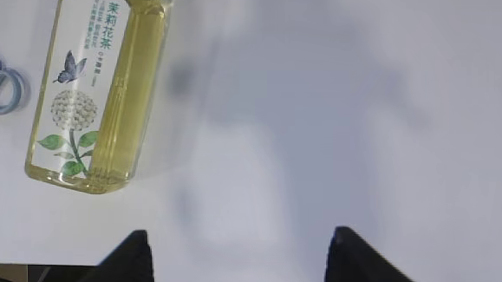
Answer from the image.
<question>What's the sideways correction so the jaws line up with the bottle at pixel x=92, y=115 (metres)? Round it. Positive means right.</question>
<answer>-0.09</answer>
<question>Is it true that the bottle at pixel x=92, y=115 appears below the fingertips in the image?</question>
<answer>no</answer>
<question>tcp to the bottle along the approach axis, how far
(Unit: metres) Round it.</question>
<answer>0.15</answer>
